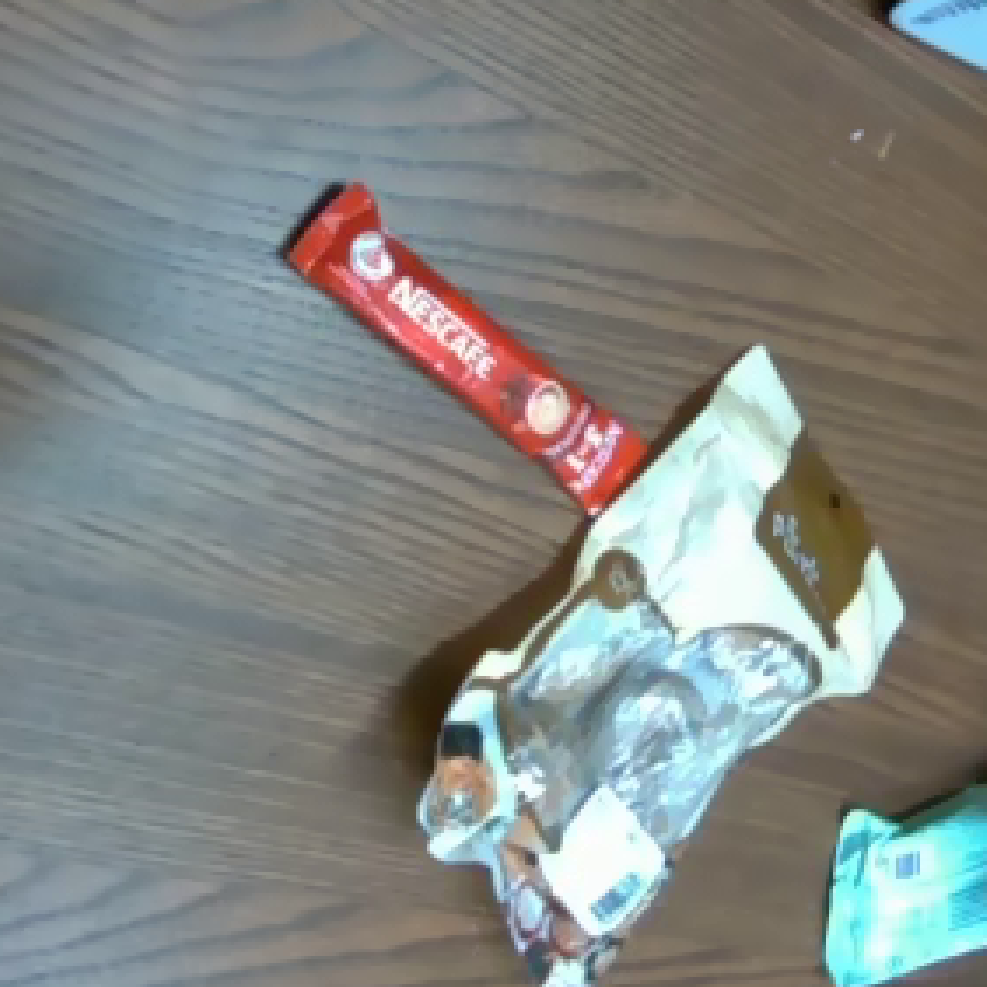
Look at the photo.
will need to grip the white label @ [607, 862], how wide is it 4cm
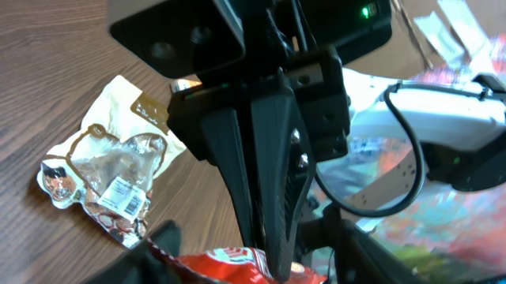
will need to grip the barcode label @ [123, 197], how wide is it 5cm
